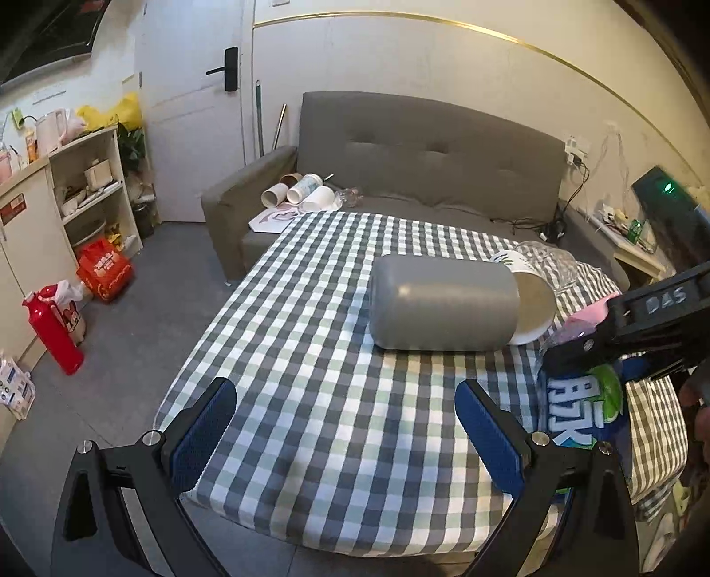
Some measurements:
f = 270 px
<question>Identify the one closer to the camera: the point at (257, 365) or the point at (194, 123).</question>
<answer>the point at (257, 365)</answer>
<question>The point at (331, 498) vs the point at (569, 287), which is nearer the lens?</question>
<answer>the point at (331, 498)</answer>
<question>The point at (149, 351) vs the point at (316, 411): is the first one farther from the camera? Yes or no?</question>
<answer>yes</answer>
